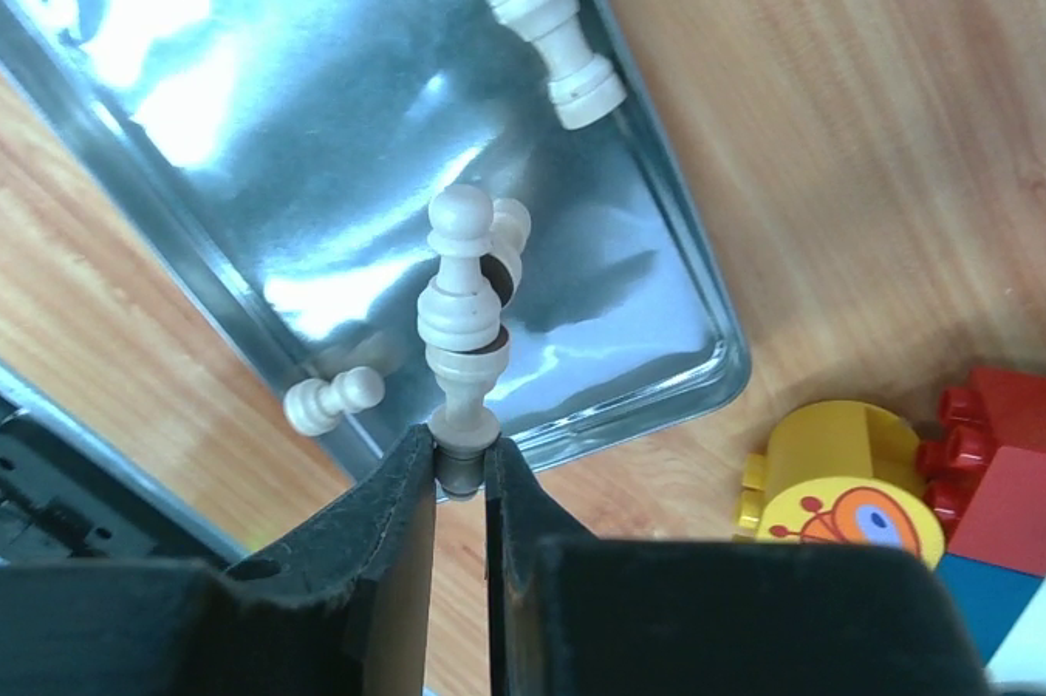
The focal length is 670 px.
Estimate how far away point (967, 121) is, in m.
0.14
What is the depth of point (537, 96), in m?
0.14
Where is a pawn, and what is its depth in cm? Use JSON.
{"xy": [322, 401], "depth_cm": 18.4}
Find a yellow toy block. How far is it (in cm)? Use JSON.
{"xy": [833, 483], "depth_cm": 15.0}
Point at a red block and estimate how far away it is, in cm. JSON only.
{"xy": [1020, 467], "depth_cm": 13.3}
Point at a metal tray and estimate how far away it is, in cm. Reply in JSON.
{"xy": [273, 124], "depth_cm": 15.6}
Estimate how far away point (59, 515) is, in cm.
24.4
